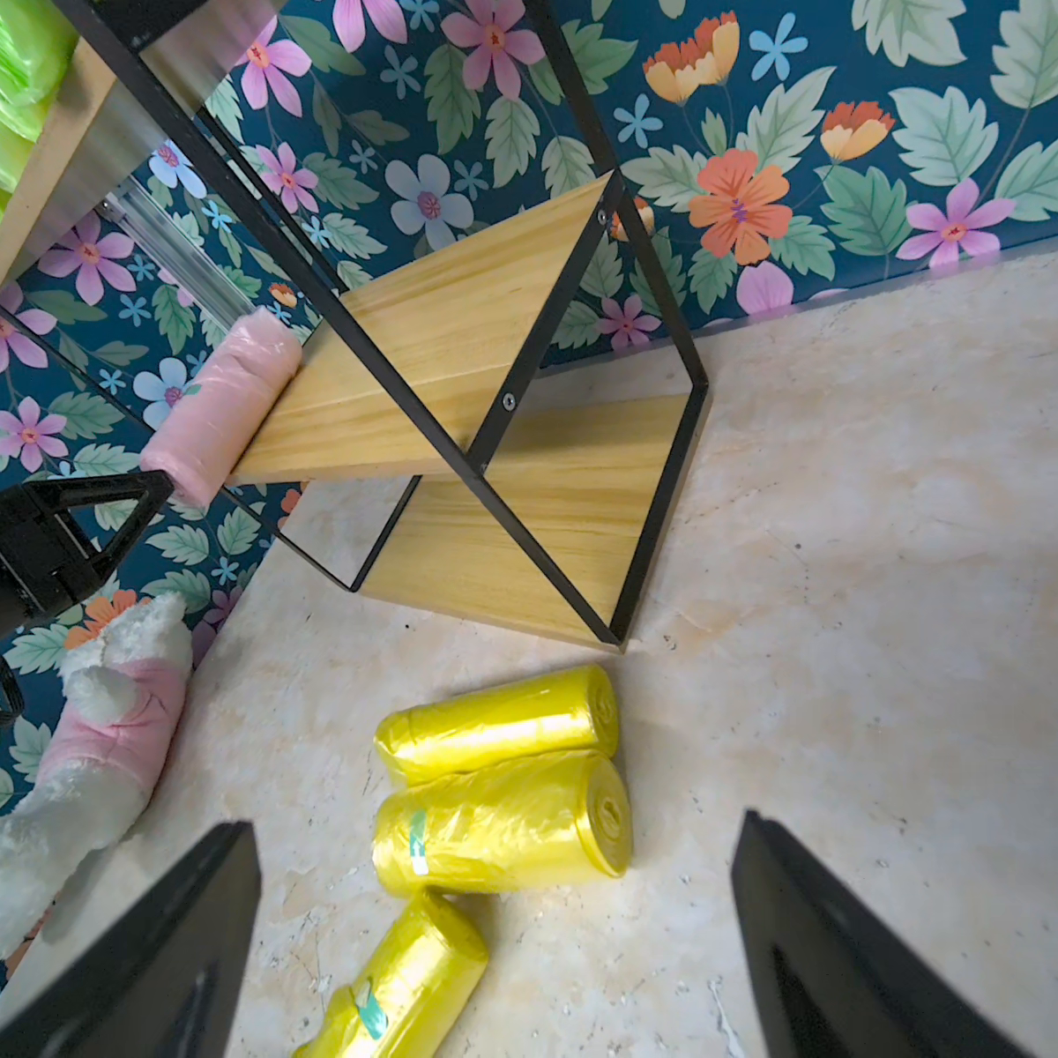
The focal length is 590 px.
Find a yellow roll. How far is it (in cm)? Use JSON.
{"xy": [525, 824], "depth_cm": 27.9}
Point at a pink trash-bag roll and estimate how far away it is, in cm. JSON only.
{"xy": [201, 438], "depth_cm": 38.7}
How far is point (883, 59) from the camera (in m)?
0.35
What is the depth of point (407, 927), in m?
0.29
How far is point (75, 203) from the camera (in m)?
0.28
